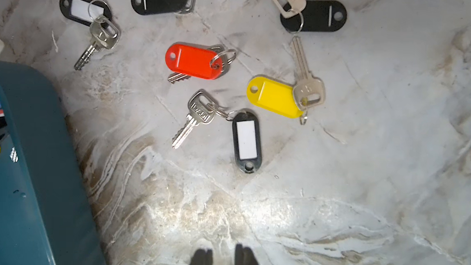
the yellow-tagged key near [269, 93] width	2.2 cm
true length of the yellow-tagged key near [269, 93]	4.1 cm
